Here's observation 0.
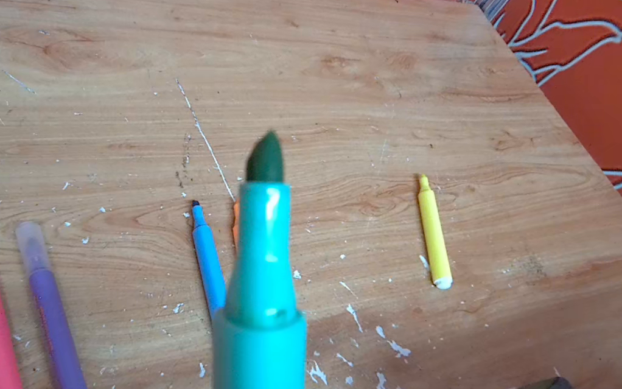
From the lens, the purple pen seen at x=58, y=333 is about 222 mm away.
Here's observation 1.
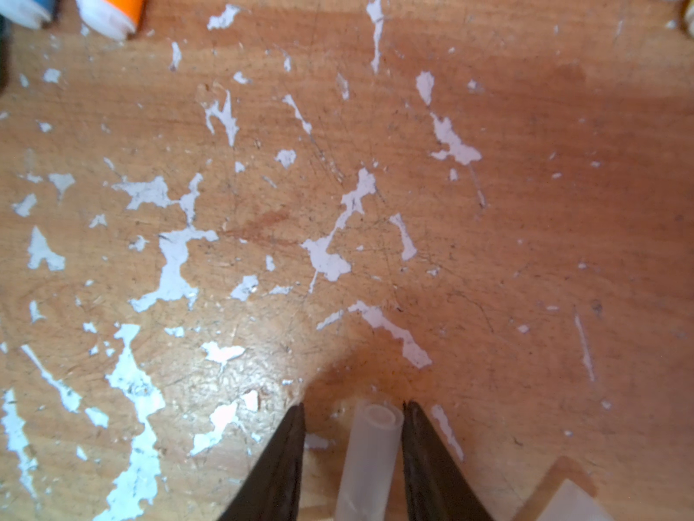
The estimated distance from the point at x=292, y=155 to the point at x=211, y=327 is 62 mm.
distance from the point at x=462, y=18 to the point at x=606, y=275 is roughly 92 mm
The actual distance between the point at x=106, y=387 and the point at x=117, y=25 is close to 115 mm.
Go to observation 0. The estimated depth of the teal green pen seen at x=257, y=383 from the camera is 57 mm.
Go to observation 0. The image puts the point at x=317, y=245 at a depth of 361 mm.
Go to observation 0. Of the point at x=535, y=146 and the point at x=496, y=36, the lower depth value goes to the point at x=535, y=146.
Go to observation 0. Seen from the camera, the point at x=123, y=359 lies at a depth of 241 mm.
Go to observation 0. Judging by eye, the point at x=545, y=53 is 786 mm from the camera.
